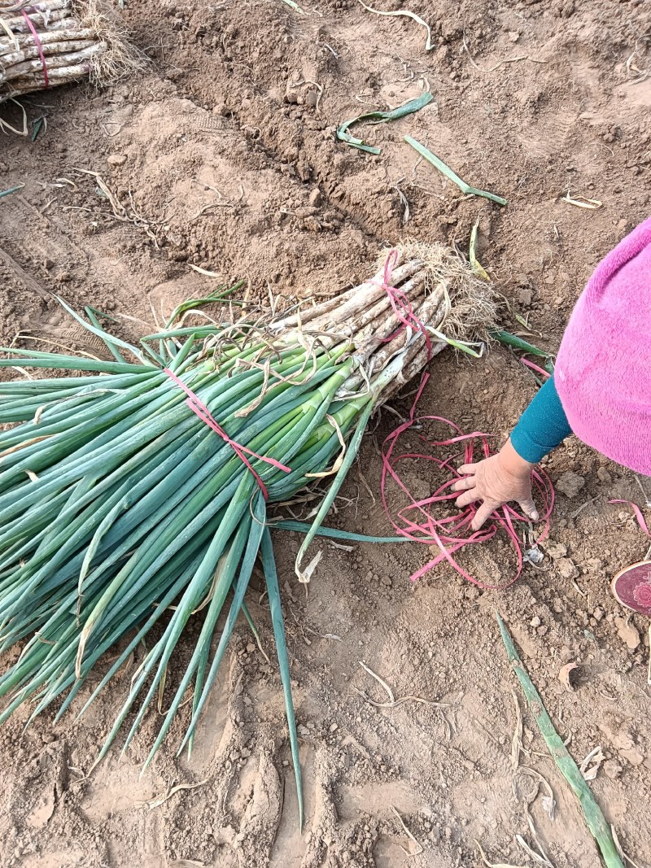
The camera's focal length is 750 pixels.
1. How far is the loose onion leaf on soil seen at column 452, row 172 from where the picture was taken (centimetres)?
Approximately 116.6cm.
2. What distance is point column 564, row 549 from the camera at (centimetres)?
94.3cm, roughly.
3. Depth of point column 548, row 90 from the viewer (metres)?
Depth: 1.254m.
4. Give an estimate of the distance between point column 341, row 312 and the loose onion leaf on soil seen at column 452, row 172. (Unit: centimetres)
Estimated: 36.8cm.
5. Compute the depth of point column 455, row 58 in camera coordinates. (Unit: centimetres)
131.1cm or so.
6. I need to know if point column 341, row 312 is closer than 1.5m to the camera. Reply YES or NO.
YES
